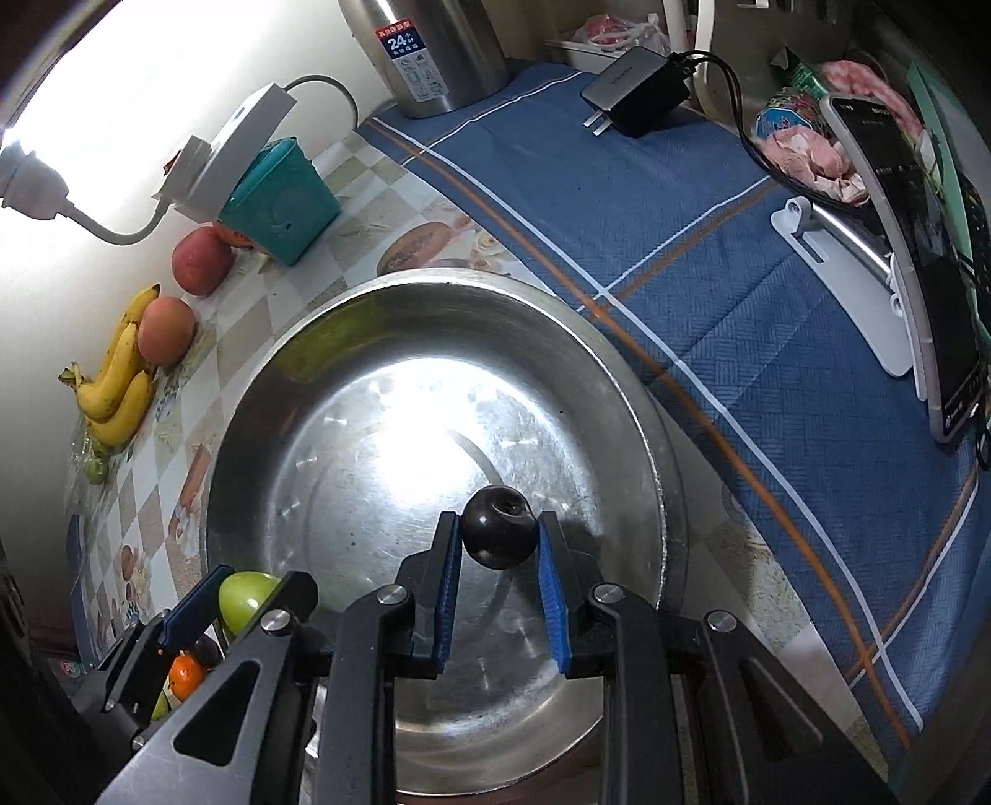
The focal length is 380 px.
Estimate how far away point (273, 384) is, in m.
0.184
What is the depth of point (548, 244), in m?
0.184
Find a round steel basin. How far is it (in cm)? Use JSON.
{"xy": [346, 347], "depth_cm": 18.5}
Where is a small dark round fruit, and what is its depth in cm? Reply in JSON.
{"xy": [500, 527], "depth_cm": 10.9}
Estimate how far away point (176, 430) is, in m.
0.256
